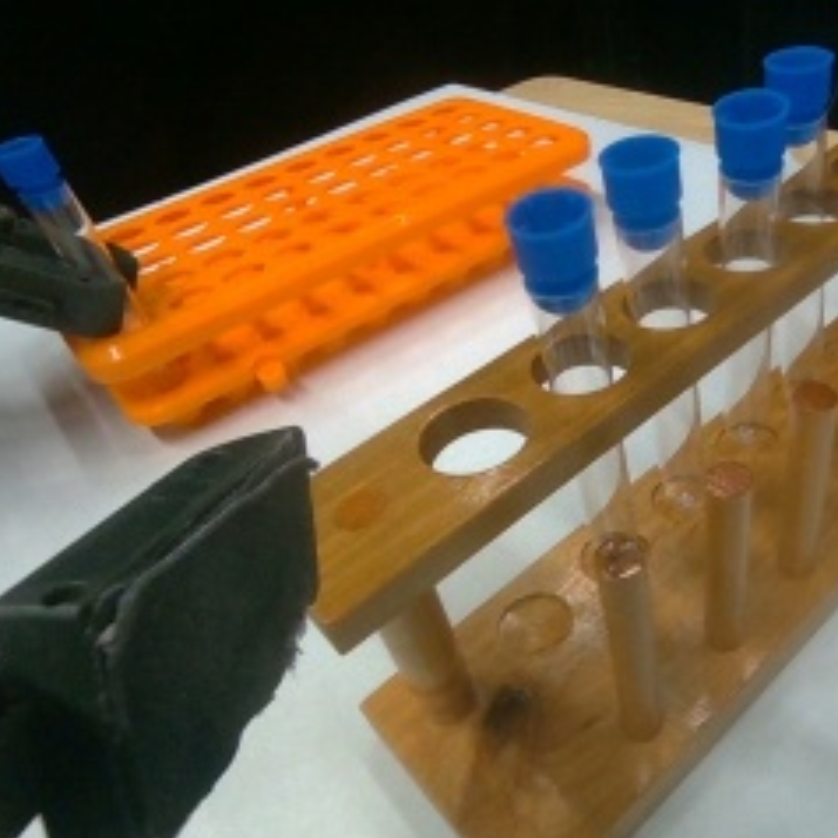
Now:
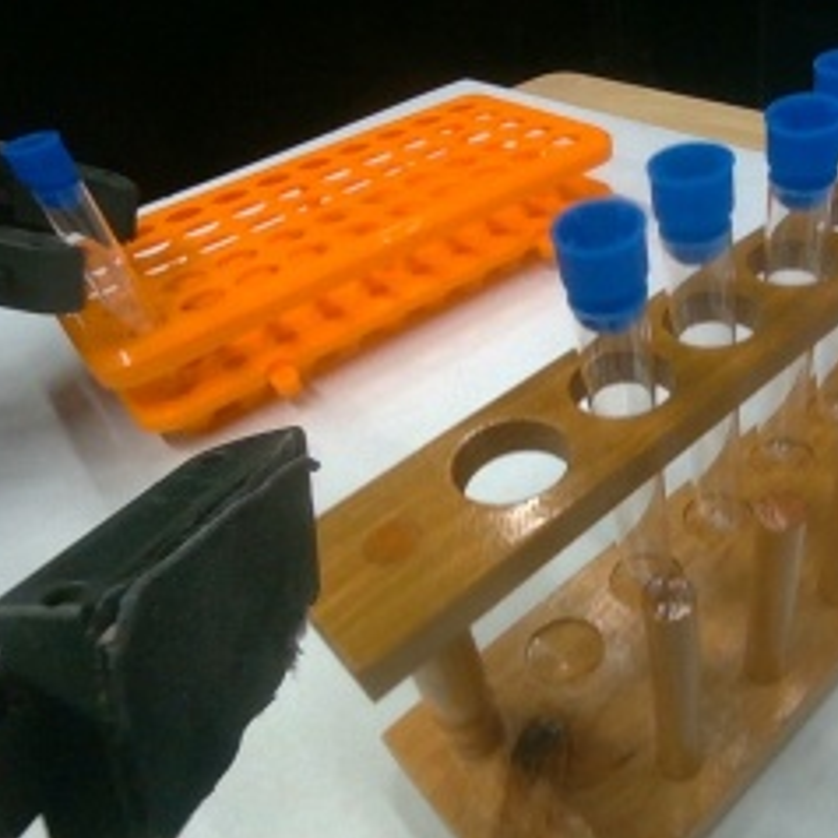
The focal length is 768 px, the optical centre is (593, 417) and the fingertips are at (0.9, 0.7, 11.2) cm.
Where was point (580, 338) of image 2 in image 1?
[538, 322]
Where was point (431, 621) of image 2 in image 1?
[395, 579]
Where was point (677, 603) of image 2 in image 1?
[628, 564]
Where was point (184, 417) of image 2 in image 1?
[174, 411]
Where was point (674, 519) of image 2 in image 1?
[642, 500]
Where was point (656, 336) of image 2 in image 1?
[612, 319]
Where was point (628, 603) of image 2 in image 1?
[594, 577]
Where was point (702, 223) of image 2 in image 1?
[653, 211]
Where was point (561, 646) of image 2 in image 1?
[532, 619]
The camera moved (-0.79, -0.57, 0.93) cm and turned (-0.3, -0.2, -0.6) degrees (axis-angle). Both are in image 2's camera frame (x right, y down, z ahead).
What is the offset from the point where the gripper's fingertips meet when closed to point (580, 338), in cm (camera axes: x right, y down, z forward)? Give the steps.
Same point in image 1: (538, 322)
Lens distortion: small
Without the rotation = (538, 322) rotated by (0.3, 0.2, 0.6) degrees = (542, 317)
Shift in x = 542 - 580 = -38 px
Pixels from centre = 542 - 593 = -51 px
Depth = (focal length × move right - pixels from centre × move ahead) / shift = (768 × (-0.79) - (-51) × 0.93) / (-38) = (-606.72 - (-47.43)) / (-38) = -559.29 / (-38) = 14.7 cm
Right of the camera = (x - centre x) × depth / focal length = (580 - 593) × 14.7 / 768 = -0.2 cm
Down from the camera = (y - centre y) × depth / focal length = (338 - 417) × 14.7 / 768 = -1.5 cm
From the fingertips = (right, down, depth) - fingertips = (-0.2, -1.5, 14.7) - (0.9, 0.7, 11.2) = (-1.1, -2.2, 3.5) cm
Between the fingers? no
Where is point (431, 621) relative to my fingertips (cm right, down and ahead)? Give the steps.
Same point in image 1: (395, 579)
Lens distortion: small
Without the rotation = (395, 579) rotated by (0.3, 0.2, 0.6) degrees = (396, 573)
Shift in y = 573 - 621 = -48 px
Pixels from centre = 573 - 417 = 156 px
Depth = (focal length × move down - pixels from centre × move ahead) / shift = (768 × (-0.57) - 156 × 0.93) / (-48) = (-437.76 - 145.08) / (-48) = -582.84 / (-48) = 12.1 cm
Right of the camera = (x - centre x) × depth / focal length = (431 - 593) × 12.1 / 768 = -2.6 cm
Down from the camera = (y - centre y) × depth / focal length = (621 - 417) × 12.1 / 768 = 3.2 cm
From the fingertips = (right, down, depth) - fingertips = (-2.6, 3.2, 12.1) - (0.9, 0.7, 11.2) = (-3.5, 2.5, 0.9) cm
Between the fingers? no
